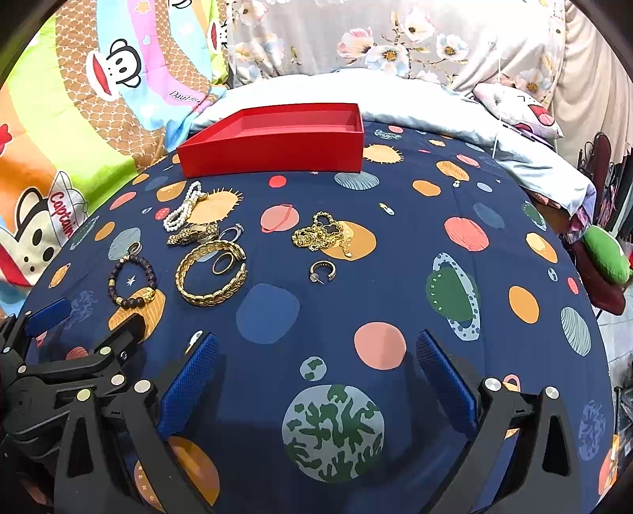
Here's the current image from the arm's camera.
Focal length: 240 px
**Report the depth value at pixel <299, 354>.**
130 mm.

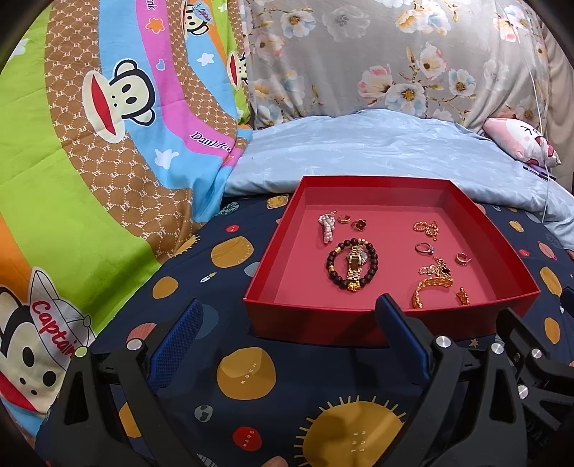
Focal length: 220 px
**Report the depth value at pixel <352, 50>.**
726 mm.

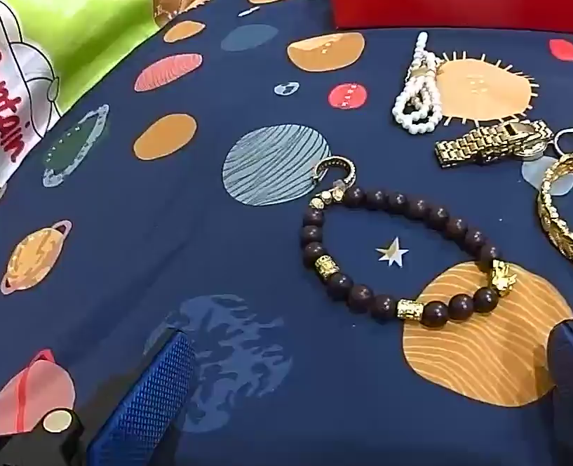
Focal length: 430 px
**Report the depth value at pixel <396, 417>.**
106 mm.

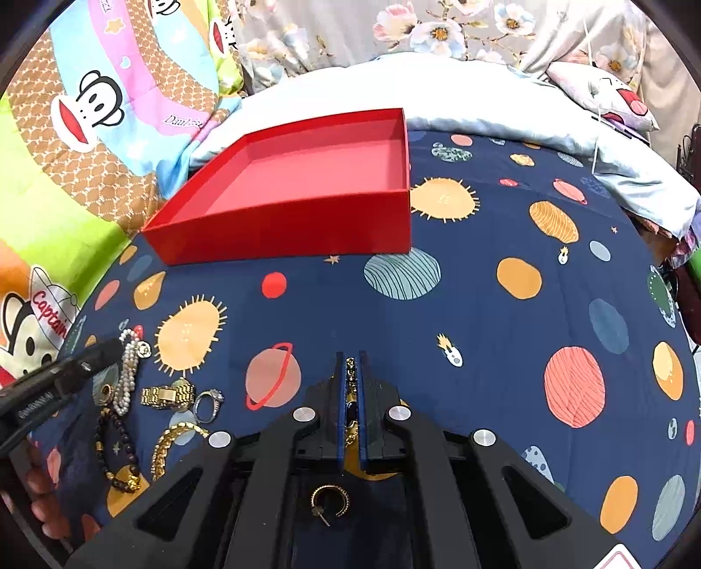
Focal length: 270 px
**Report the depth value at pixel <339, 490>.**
99 mm.

